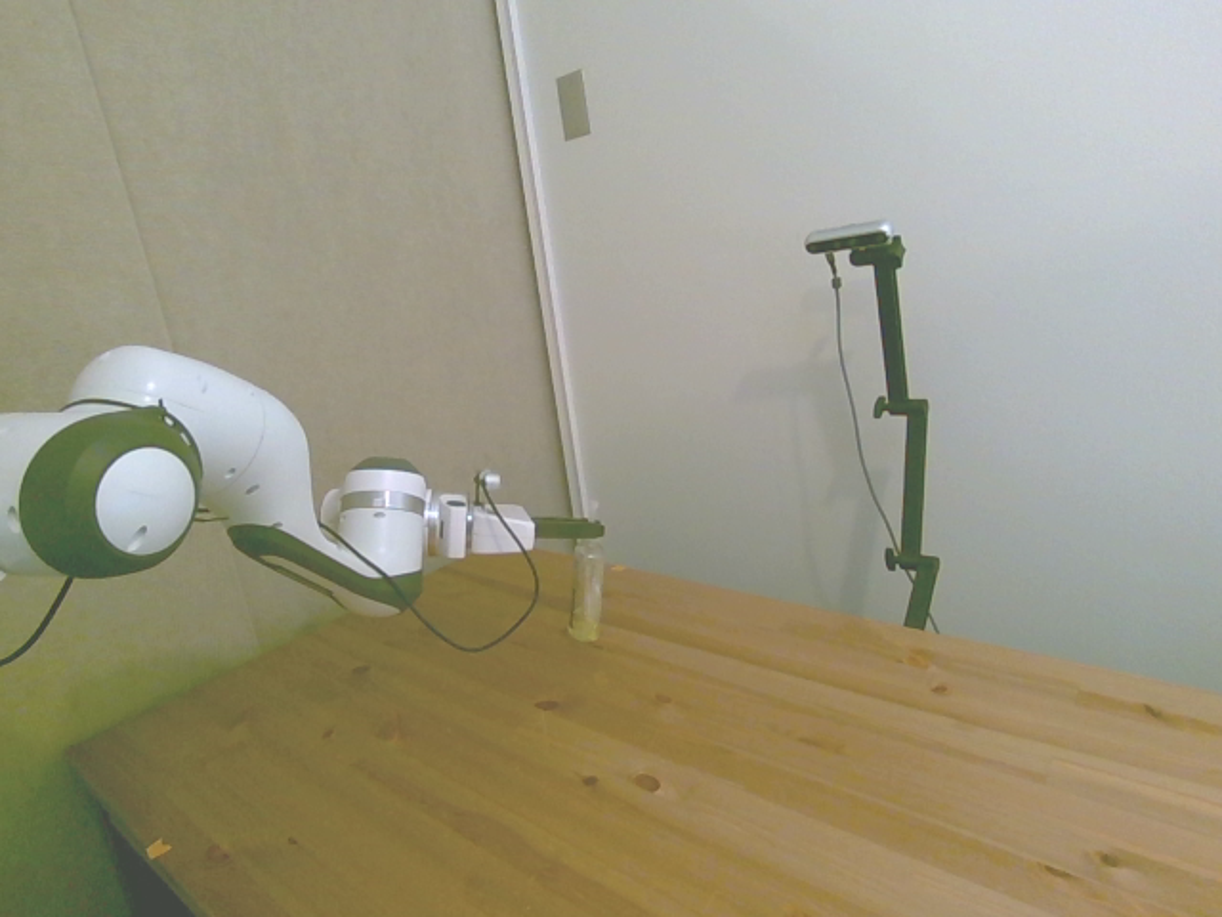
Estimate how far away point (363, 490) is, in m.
0.837
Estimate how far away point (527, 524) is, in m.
0.900
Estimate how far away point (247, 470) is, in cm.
63.8
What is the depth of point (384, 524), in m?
0.826
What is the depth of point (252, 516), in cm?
66.4
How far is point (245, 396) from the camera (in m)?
0.645
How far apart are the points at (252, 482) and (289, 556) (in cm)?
8.8
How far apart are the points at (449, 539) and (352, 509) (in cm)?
12.2
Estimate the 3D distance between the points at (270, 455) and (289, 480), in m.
0.034
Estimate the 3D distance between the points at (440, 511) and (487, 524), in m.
0.080
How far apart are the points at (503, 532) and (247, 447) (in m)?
0.331
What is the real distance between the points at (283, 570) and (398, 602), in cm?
13.5
